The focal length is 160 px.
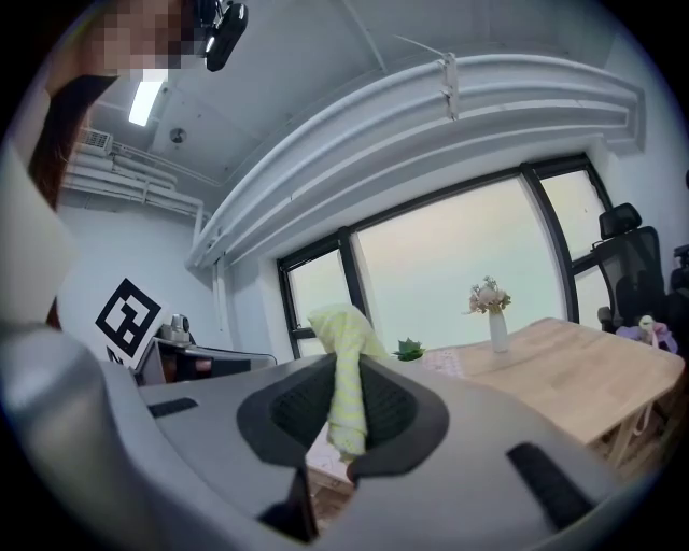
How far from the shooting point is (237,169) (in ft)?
6.05

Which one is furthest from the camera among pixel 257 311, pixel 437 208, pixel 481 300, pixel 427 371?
pixel 257 311

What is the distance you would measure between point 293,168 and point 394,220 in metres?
0.90

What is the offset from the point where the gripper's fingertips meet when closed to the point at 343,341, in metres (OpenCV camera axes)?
(0.005, -0.006, 0.002)

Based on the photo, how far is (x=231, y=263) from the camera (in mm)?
1964

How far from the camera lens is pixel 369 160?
103.1cm

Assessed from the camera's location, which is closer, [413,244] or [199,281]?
[413,244]

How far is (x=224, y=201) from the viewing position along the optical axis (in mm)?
1049

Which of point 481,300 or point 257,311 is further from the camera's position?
point 257,311

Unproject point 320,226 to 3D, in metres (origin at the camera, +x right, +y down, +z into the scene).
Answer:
(-0.231, -0.417, 1.361)

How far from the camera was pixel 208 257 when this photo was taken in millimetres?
1689

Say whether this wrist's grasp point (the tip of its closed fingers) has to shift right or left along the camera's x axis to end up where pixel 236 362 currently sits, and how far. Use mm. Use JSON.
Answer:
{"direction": "left", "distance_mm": 99}

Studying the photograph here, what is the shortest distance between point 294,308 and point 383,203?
143.4 centimetres

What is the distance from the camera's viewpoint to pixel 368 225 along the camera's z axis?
142.5 cm

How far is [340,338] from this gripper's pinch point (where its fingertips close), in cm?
0.9

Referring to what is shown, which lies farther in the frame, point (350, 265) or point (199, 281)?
point (199, 281)

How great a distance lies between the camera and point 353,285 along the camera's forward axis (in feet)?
4.56

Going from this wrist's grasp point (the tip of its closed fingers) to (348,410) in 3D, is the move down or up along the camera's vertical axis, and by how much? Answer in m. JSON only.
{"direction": "down", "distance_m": 0.036}

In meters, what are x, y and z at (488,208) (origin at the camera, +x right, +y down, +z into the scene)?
(1.113, -0.526, 0.993)

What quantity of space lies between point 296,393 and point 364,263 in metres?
1.41

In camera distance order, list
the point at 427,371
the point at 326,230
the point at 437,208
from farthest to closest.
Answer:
the point at 326,230 → the point at 437,208 → the point at 427,371

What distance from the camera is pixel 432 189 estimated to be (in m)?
1.11

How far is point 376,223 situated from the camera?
1400 millimetres

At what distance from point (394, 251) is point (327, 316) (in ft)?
4.30

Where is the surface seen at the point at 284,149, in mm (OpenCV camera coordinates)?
(-354, -717, 758)

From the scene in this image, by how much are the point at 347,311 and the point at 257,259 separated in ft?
6.06

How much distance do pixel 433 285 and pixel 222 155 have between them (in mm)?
2931
